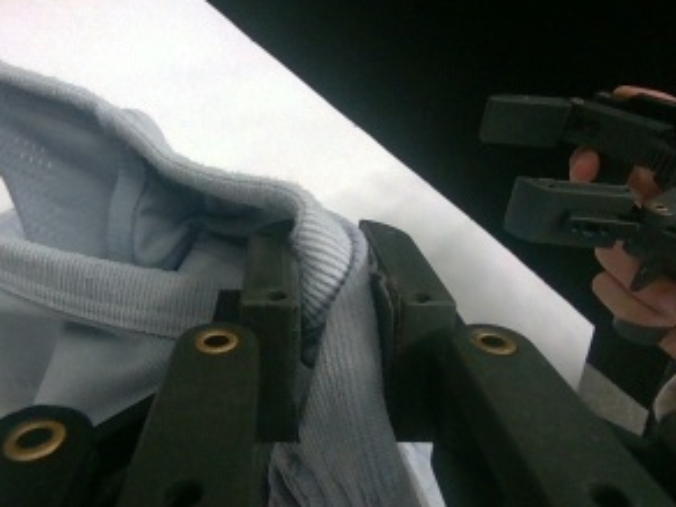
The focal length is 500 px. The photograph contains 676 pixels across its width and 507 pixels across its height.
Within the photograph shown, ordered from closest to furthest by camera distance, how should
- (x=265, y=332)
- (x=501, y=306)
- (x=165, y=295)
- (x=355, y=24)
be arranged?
(x=265, y=332), (x=165, y=295), (x=501, y=306), (x=355, y=24)

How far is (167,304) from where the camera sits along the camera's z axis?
11.2 cm

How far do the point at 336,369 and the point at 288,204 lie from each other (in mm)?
38

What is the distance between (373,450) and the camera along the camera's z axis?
8.2 cm

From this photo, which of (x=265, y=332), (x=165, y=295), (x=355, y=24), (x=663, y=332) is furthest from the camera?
(x=355, y=24)

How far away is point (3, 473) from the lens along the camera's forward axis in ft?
0.164

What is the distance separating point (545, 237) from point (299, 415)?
148mm

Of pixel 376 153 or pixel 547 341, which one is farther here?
pixel 376 153

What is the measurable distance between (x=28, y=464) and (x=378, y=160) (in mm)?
385

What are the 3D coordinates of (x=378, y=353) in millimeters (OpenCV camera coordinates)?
(7, 17, 87)

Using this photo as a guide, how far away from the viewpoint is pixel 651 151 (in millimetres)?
247

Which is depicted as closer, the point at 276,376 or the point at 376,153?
the point at 276,376

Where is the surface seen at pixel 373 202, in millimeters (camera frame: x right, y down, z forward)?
(25, -38, 378)

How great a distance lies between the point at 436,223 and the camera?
400 millimetres

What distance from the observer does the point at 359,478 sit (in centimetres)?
8.3

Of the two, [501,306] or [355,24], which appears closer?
[501,306]

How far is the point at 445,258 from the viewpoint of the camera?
376 millimetres

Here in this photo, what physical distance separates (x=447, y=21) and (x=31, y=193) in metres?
0.783

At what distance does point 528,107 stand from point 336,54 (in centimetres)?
66.4

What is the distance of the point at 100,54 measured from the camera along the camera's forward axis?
335 millimetres

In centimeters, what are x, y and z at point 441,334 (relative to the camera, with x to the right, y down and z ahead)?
(1.6, 1.3, 8.1)

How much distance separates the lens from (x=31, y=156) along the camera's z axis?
0.450ft
